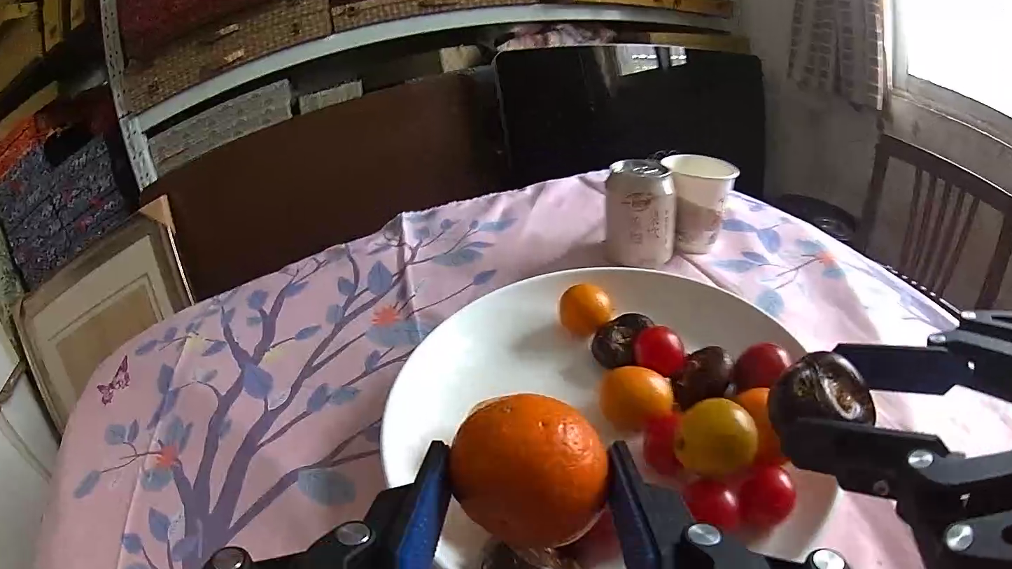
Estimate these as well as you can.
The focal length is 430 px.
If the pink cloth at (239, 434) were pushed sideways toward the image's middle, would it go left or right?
right
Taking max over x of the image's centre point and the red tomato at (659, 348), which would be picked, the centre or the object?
the object
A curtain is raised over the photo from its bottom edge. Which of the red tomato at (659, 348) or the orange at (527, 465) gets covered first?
the orange
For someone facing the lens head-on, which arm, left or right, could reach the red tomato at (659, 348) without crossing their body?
left
